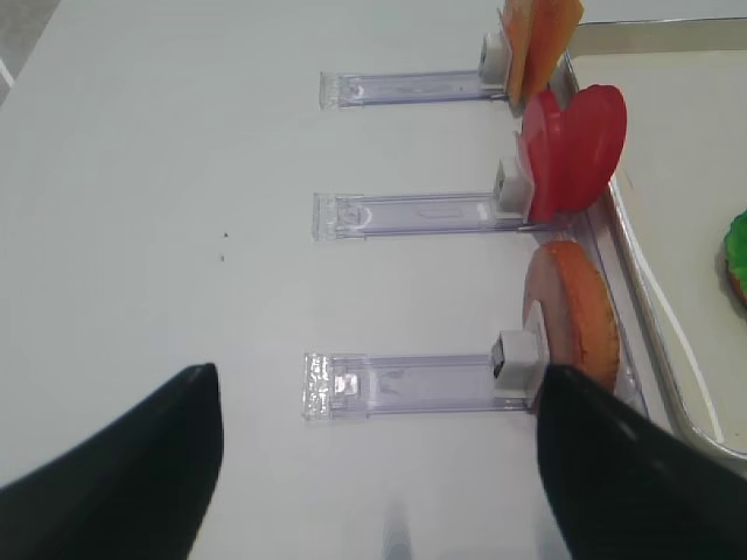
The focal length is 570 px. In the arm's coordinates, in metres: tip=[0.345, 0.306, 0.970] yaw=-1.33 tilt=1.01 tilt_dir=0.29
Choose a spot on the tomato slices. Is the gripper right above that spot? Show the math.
Tomato slices: pixel (574, 149)
Spot straight below the gripper: (407, 551)
Error right in the image ≈ 0.113 m
Error up in the image ≈ 0.209 m
Image right, in the arm's axes = (cos(yaw), sin(yaw)) = (cos(-1.33), sin(-1.33)) = (0.238, -0.971)
Image up, in the arm's axes = (-sin(yaw), cos(yaw)) = (0.971, 0.238)
Move = error right × image right + error up × image up = 0.113 × (0.238, -0.971) + 0.209 × (0.971, 0.238) = (0.230, -0.060) m
New position = tip + move = (0.345, 0.306) + (0.230, -0.060) = (0.575, 0.246) m
Distance to move = √(0.230² + (-0.060)²) = 0.238 m
Lined up (within 0.02 m)? 0.238 ≥ 0.02, so no
